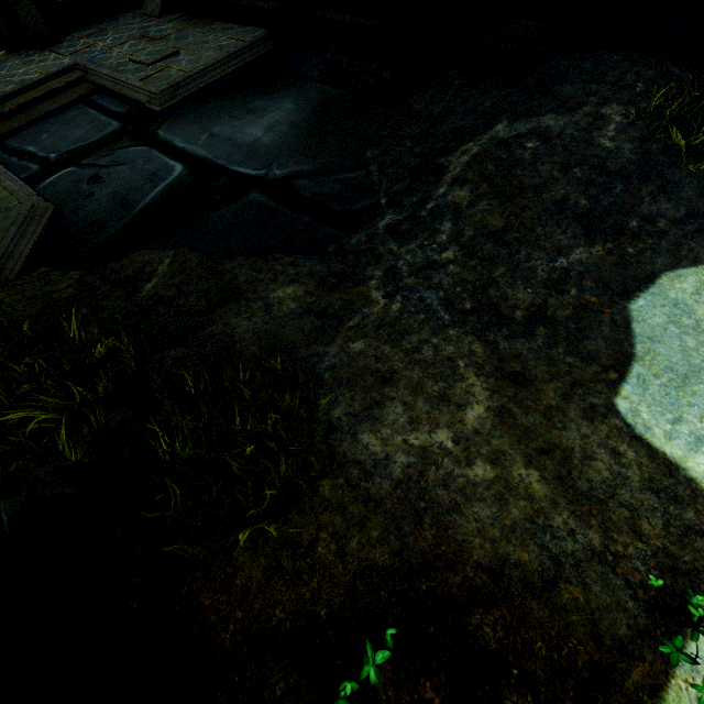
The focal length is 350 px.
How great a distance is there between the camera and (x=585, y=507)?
227 cm

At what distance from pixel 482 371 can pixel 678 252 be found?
2.34m

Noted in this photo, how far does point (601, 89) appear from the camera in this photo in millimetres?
4219

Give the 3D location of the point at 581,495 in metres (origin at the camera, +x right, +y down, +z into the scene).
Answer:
(1.51, 0.95, 2.32)

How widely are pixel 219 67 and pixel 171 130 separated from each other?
198 cm

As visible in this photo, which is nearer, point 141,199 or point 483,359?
point 483,359

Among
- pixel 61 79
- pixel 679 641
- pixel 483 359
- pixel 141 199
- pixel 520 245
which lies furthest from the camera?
pixel 61 79

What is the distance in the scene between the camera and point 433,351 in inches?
127

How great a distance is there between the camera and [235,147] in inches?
233

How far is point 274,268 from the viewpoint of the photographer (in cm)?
426

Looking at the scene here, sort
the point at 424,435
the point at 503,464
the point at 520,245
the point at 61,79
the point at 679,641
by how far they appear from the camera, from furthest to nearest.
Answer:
the point at 61,79 → the point at 520,245 → the point at 424,435 → the point at 503,464 → the point at 679,641

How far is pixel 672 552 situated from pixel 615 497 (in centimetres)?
37

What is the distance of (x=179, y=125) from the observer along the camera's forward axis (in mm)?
6531

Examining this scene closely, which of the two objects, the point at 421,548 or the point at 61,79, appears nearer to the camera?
the point at 421,548

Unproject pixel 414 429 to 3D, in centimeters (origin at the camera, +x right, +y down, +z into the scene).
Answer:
(48, 60, 272)

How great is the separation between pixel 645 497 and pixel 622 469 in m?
0.20

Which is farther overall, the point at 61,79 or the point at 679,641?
the point at 61,79

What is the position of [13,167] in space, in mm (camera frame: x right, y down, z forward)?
(-6122, -3335, 6371)

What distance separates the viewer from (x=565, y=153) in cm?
400

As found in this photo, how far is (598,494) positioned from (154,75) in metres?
9.98

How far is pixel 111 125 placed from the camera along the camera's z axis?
6.84 m

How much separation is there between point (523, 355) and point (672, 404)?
1072mm

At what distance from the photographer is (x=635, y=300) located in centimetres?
324
